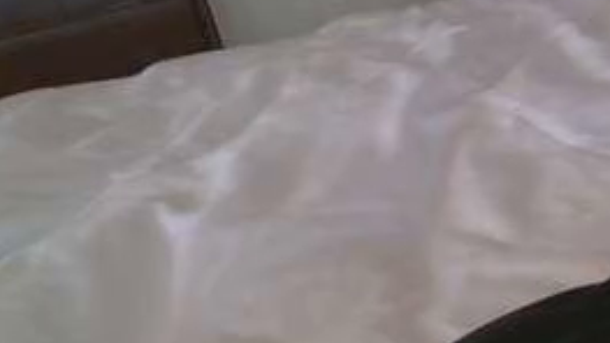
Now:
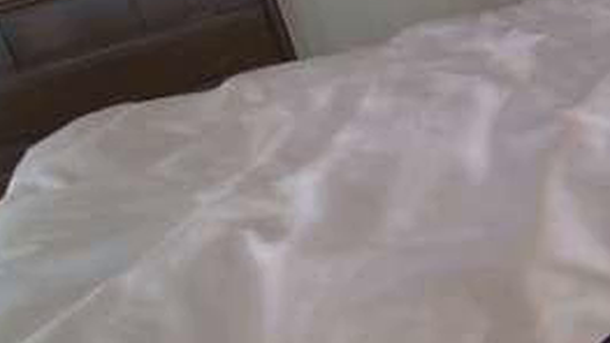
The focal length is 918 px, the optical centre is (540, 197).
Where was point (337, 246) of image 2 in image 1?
[247, 217]
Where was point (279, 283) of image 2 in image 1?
[188, 252]
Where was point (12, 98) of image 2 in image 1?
out of view
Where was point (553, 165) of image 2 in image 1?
[461, 144]
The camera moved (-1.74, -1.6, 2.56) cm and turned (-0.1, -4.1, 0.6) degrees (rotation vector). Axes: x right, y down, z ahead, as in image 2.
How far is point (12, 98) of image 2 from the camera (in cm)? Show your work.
Same point in image 1: out of view, so can't triangulate
Depth ≈ 257.4 cm
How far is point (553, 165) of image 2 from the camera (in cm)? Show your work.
Same point in image 1: (461, 144)
Lens distortion: small
Without the rotation = (461, 144) rotated by (0.1, 4.1, -0.6) degrees = (526, 143)
Disparity in x = 526 - 553 = -27 px
Pixels from centre = 526 - 540 = -14 px
Depth = (focal length · move right - pixels from centre · move ahead) / disparity = (918 · (-1.74) - (-14) · 2.56) / (-27) = (-1597.32 - (-35.84)) / (-27) = -1561.48 / (-27) = 57.8 cm
